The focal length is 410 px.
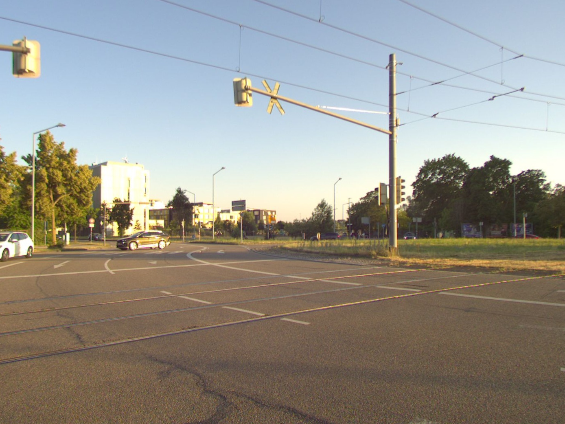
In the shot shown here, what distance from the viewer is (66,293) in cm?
927

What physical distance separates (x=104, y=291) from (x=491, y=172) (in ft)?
275

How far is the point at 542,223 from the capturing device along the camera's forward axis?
81584mm

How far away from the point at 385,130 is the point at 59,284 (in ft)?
45.4

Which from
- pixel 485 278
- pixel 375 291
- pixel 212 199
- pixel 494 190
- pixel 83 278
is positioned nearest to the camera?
pixel 375 291

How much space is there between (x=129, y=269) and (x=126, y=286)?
5442 millimetres

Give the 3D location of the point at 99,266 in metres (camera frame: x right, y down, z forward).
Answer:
(-7.89, 2.31, 16.80)

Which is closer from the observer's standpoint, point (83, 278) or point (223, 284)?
point (223, 284)

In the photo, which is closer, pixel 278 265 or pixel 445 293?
pixel 445 293

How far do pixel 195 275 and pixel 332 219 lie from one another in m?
65.2

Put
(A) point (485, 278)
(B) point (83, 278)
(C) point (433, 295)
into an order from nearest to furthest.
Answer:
1. (C) point (433, 295)
2. (A) point (485, 278)
3. (B) point (83, 278)

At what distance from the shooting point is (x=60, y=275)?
43.6ft

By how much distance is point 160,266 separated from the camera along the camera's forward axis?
53.3ft

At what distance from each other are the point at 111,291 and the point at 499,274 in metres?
10.7

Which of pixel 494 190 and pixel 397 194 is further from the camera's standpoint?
pixel 494 190

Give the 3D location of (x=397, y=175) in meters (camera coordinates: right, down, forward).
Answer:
(4.86, -1.49, 17.98)

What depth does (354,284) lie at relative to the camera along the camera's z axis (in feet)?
34.2

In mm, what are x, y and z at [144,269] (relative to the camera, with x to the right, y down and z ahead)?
(-5348, 2165, 15251)

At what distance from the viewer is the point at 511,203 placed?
82.7m

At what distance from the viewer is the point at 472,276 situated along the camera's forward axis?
1170 cm

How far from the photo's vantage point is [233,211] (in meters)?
46.8

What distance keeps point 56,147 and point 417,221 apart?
203 feet

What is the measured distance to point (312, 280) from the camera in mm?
11169
